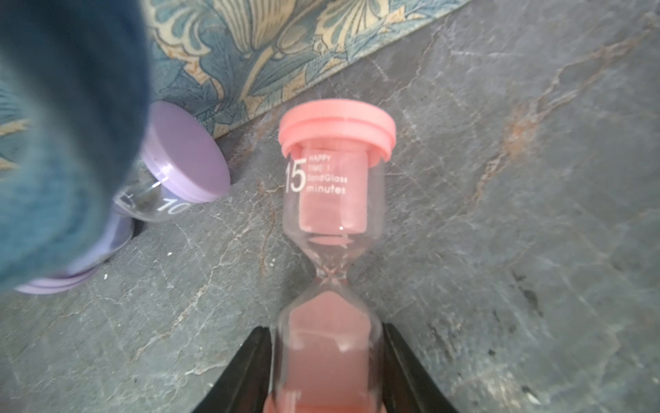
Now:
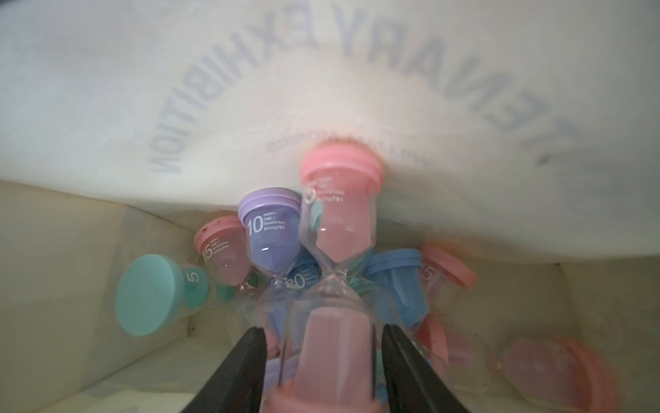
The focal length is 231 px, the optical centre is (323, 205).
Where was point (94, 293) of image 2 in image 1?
out of view
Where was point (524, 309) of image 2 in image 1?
out of view
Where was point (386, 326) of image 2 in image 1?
on the gripper
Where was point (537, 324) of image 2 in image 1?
out of view
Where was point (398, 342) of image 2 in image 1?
on the gripper
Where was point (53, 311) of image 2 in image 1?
out of view
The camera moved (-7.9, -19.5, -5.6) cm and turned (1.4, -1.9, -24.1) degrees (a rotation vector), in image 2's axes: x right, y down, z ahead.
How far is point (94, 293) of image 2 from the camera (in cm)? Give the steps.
In image 1: out of view, so can't triangulate
Estimated depth ≈ 15.1 cm
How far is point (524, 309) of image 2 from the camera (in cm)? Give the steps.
In image 1: out of view, so can't triangulate
Estimated depth ≈ 17.4 cm
